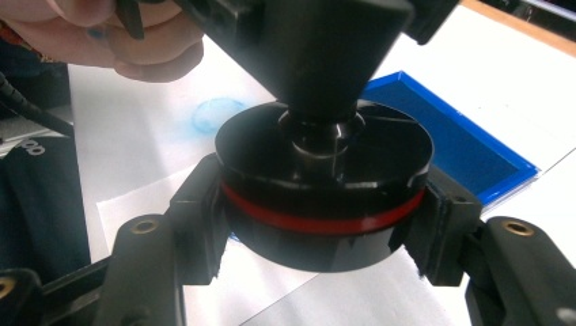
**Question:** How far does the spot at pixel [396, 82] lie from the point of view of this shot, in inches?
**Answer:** It's about 10.1 in away.

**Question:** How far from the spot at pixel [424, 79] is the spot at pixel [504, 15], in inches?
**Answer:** 11.1 in

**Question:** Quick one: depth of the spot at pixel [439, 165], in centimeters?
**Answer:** Its depth is about 19.5 cm.

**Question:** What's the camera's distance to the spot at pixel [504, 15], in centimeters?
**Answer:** Close to 44.0 cm.

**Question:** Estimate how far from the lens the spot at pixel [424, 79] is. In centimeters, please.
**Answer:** Its depth is about 28.8 cm.

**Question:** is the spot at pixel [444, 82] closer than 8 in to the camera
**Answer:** no

